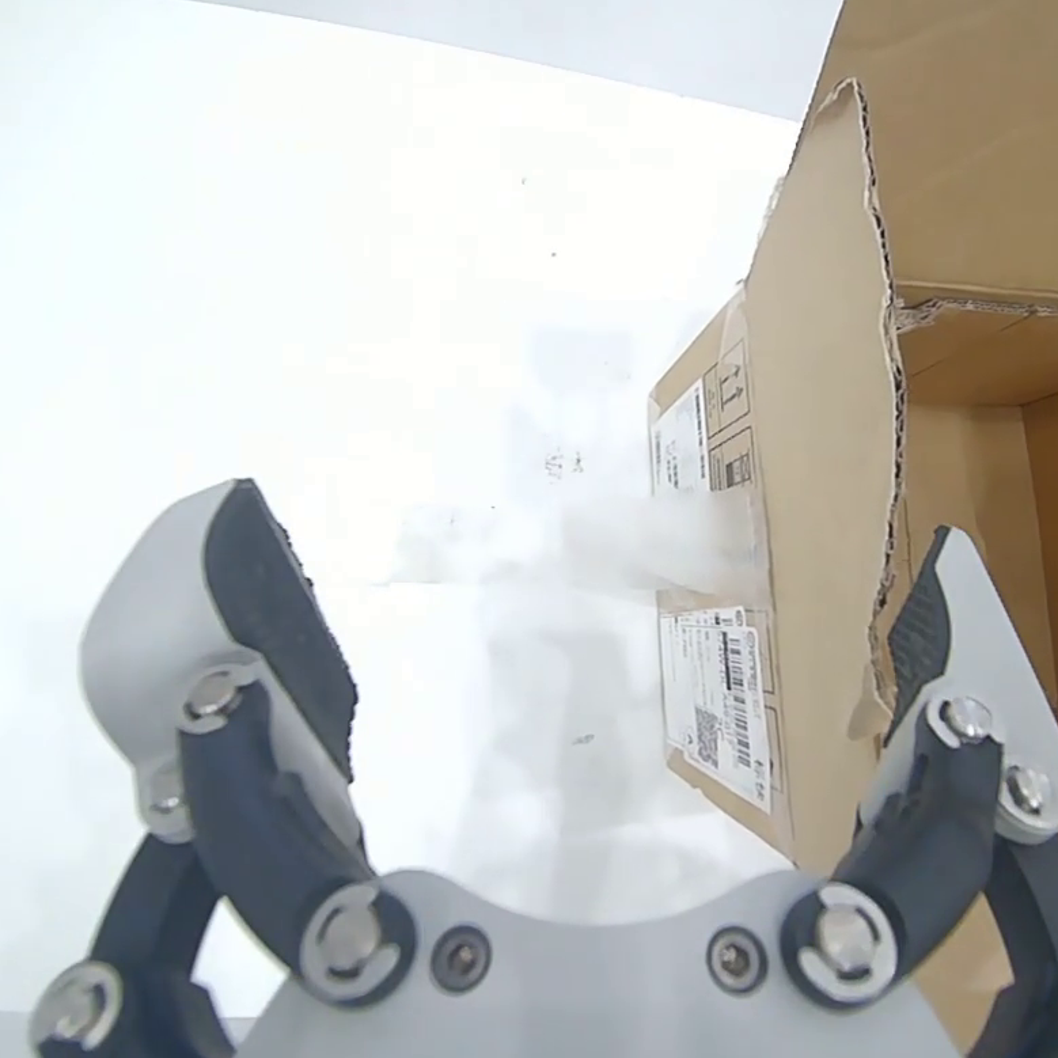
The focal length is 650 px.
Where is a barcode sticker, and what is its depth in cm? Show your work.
Position in the image: (712, 662)
Edges: (708, 612), (720, 781)
Size in pixels = sqrt((720 - 708)^2 + (781 - 612)^2) = 169 px
Real size: about 7.8 cm
Depth = focal length * real size / size in pixels = 650 * 7.8 / 169 = 30.0 cm
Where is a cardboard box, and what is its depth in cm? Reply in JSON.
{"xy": [1043, 204], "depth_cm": 26.4}
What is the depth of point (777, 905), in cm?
6.1
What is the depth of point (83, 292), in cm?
35.4
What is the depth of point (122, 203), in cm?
36.6
